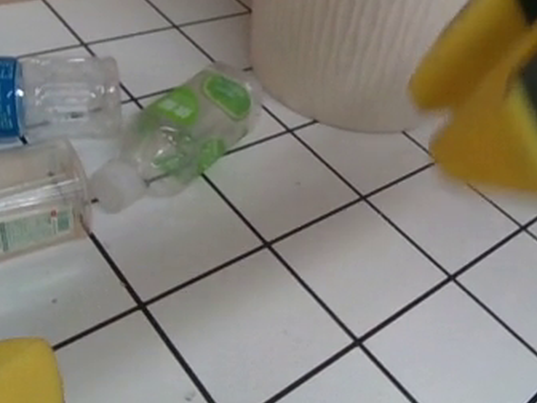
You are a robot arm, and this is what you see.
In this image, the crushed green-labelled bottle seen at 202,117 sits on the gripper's left.
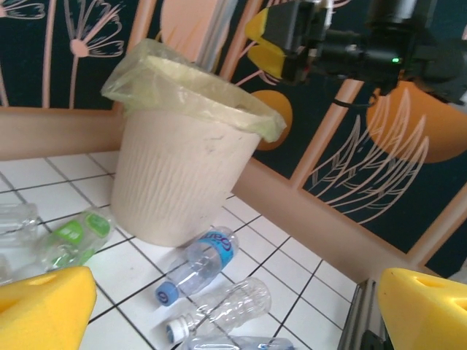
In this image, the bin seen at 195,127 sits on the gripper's left.
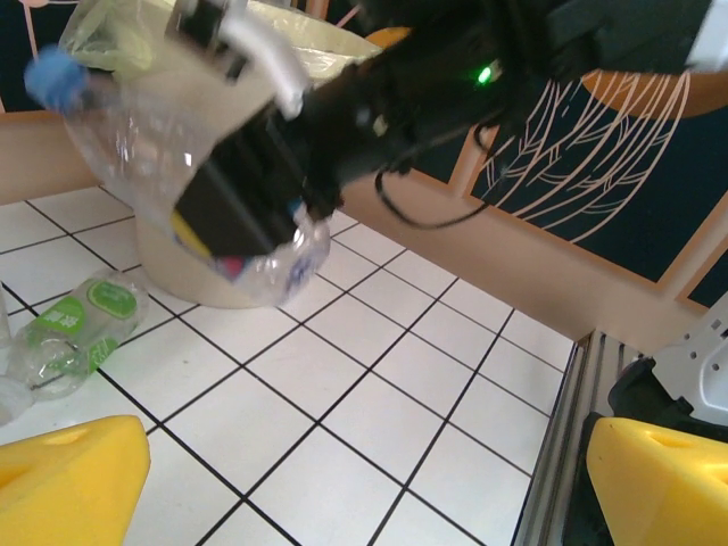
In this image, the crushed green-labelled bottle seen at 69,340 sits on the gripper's left.
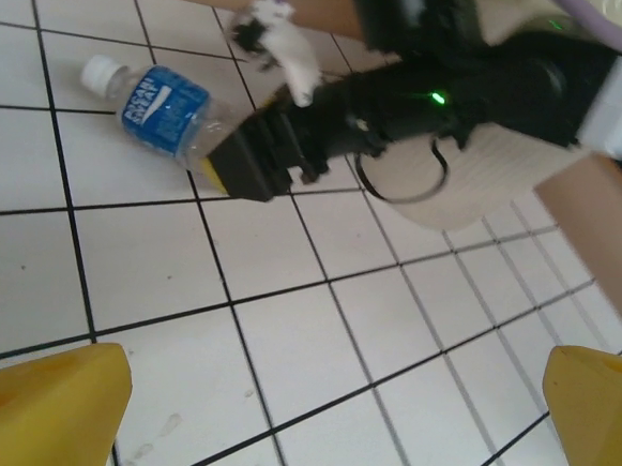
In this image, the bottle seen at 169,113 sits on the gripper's left.
